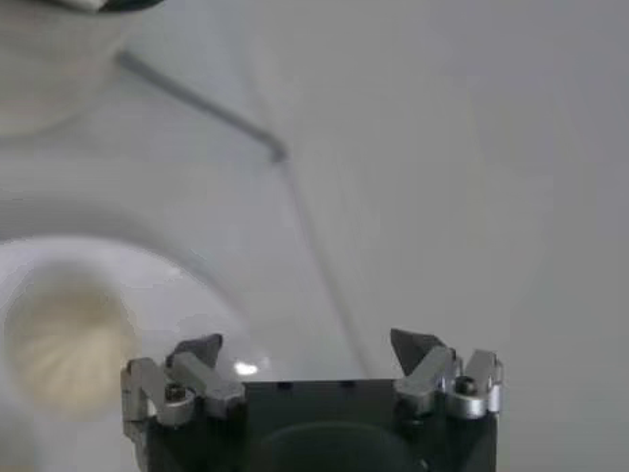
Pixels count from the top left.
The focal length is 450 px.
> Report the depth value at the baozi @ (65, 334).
It's about 28.2 centimeters away.
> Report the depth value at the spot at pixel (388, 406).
It's about 15.5 centimeters away.
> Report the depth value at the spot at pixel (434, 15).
It's about 45.5 centimeters away.
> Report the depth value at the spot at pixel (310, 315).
It's about 49.7 centimeters away.
